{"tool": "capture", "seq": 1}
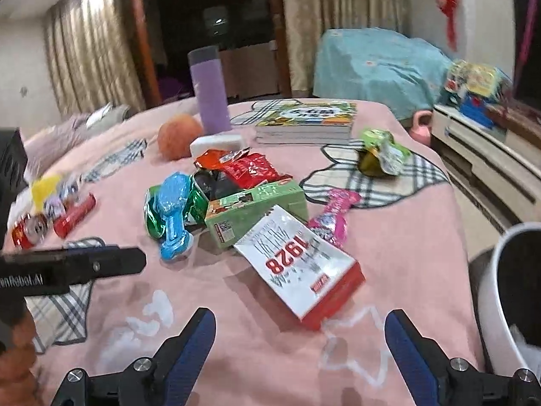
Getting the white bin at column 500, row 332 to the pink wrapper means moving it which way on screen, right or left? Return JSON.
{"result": "left"}

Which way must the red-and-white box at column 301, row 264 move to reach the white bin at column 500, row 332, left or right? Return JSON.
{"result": "right"}

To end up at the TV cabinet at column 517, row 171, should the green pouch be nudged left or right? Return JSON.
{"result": "right"}

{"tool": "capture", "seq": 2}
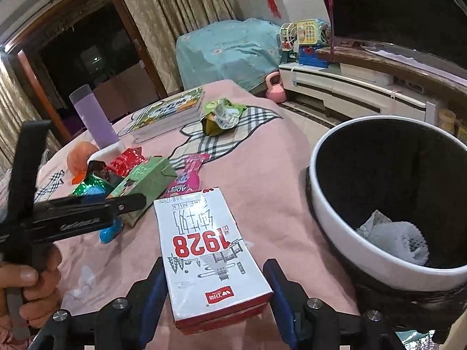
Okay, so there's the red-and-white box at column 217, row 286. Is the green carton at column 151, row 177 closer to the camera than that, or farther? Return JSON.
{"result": "farther"}

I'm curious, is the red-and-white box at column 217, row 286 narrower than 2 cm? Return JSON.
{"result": false}

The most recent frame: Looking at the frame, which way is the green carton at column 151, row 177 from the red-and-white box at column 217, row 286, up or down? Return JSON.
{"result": "up"}

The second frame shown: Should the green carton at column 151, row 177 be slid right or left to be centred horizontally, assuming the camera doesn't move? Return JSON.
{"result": "right"}

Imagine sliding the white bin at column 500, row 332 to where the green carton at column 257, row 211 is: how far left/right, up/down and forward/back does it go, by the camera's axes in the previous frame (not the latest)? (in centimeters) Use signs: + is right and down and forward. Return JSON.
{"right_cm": -15.4, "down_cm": -7.9, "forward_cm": 9.5}

